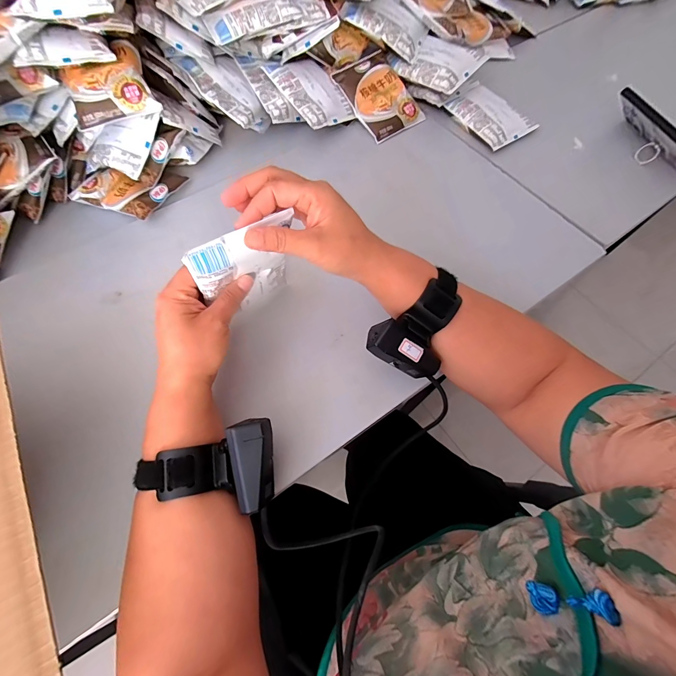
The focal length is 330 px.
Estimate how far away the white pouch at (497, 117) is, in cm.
52.1
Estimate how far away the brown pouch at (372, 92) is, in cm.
52.2
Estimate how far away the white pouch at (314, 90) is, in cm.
50.5
